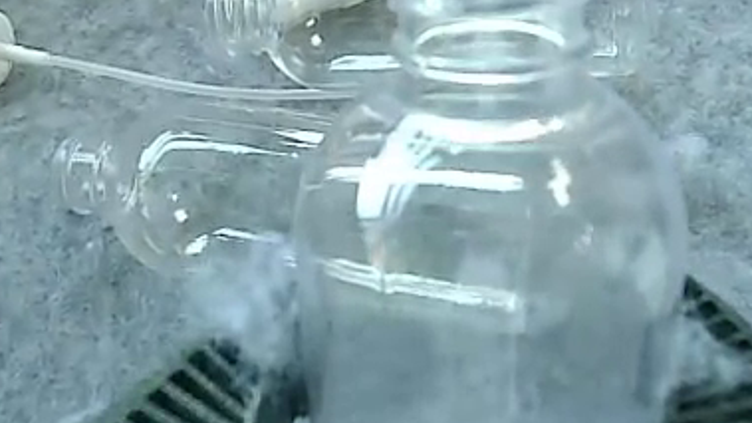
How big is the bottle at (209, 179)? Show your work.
Physical span ≈ 5.9 cm
Edge pixels: (77, 213), (300, 156)
Span in the image = √((300 − 77)² + (213 − 156)²) = 230 px
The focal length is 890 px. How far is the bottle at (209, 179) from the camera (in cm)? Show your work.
Depth = focal length × physical span ÷ span in the image = 890 × 5.9 ÷ 230 = 22.8 cm
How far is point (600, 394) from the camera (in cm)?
10.6
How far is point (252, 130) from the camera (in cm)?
23.9
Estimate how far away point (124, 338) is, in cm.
20.6
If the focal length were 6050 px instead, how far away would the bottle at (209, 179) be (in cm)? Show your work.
Depth = focal length × physical span ÷ span in the image = 6050 × 5.9 ÷ 230 = 155.2 cm
